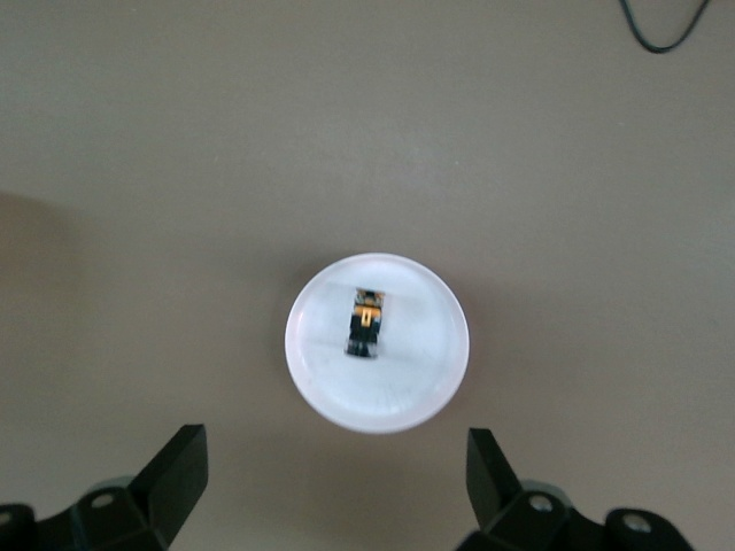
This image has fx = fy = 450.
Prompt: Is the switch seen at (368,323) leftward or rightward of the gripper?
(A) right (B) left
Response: (A)

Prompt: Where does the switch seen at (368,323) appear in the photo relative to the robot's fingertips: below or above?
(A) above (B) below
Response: (A)

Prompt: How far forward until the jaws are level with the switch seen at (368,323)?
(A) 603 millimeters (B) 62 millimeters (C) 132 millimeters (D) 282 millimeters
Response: (D)

